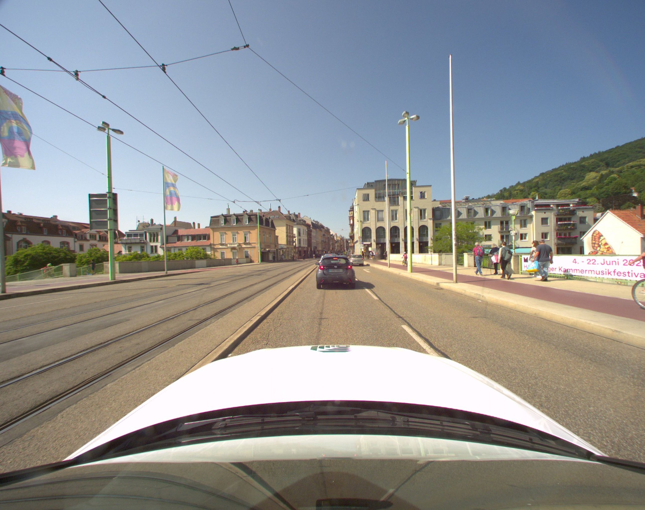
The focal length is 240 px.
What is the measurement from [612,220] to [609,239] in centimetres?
271

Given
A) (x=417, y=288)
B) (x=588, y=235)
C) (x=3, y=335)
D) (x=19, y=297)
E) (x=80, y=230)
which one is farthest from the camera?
(x=80, y=230)

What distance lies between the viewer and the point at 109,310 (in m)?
7.02

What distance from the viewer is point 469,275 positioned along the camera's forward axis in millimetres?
13153

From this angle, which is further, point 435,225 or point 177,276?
point 435,225

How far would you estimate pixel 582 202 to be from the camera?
154 ft

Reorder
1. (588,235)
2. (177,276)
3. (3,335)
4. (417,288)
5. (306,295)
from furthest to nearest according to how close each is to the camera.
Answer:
(588,235)
(177,276)
(417,288)
(306,295)
(3,335)

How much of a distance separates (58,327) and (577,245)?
6646 centimetres

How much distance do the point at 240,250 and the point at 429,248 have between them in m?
38.8

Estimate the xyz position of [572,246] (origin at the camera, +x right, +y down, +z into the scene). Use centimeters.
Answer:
(4622, -130, 4548)

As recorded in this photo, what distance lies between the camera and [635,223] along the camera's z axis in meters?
33.3

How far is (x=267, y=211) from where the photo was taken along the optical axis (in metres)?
78.4

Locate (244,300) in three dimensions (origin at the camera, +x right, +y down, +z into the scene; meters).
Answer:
(-2.66, 1.51, 7.76)

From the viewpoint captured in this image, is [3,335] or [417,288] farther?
[417,288]

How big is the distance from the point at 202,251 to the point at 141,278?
85.5 ft

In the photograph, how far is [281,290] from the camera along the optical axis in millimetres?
9868

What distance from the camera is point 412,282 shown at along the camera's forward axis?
495 inches

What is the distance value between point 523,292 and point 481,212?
48.5 metres

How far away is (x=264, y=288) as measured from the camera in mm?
10729

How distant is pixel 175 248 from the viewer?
5479cm

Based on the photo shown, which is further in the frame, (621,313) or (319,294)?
(319,294)

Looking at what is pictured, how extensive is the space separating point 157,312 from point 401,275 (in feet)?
45.8

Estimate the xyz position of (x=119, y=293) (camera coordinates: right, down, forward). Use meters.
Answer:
(-9.40, 1.80, 10.92)
